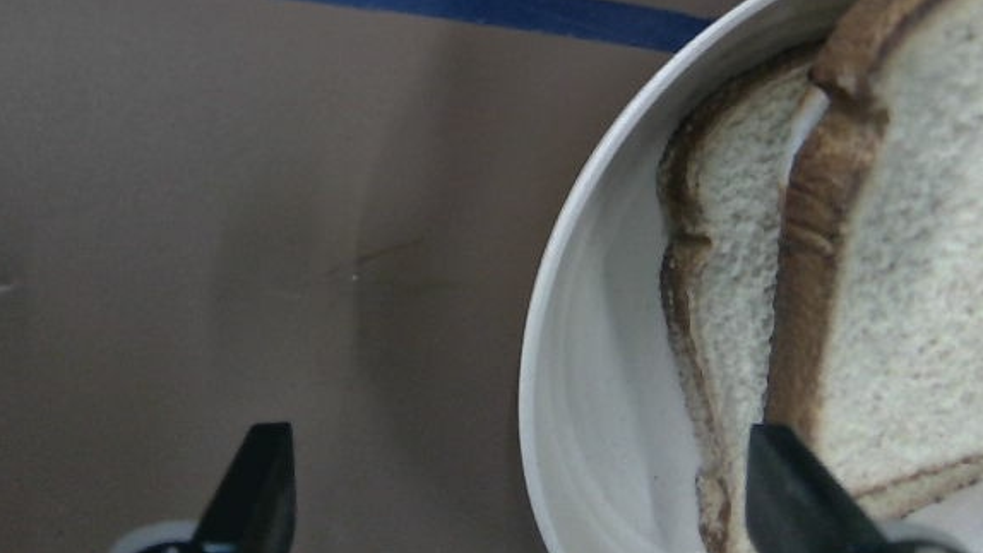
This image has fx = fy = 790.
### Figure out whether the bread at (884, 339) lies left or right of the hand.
right

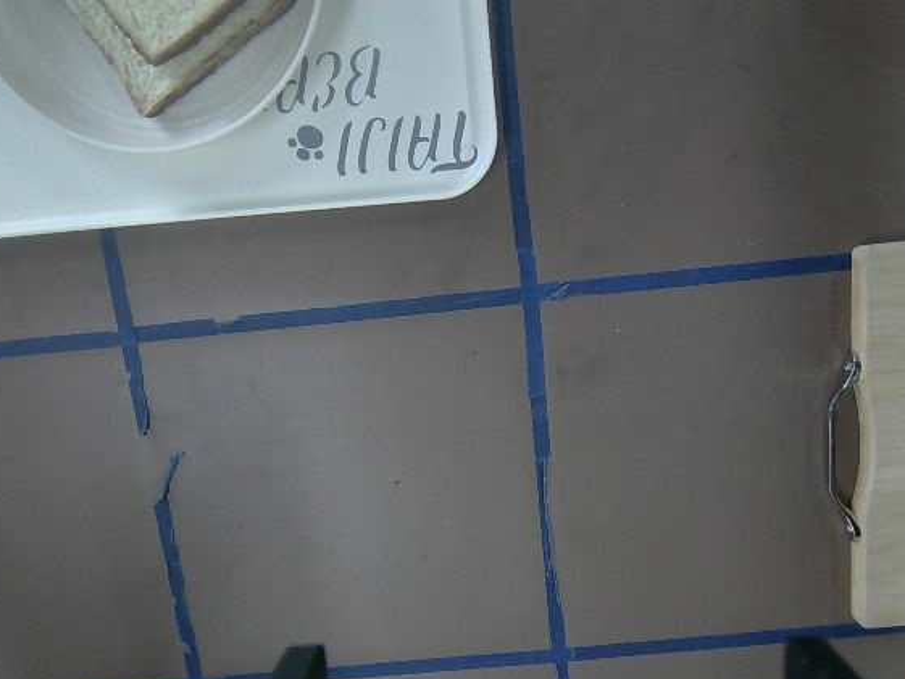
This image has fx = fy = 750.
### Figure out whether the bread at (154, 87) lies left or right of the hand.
left

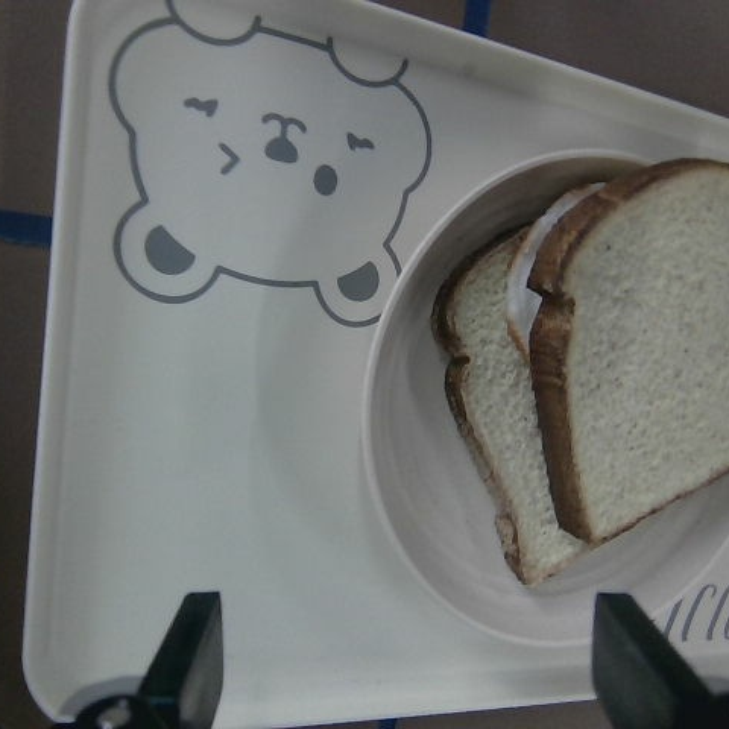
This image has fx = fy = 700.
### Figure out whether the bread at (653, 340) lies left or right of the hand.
right

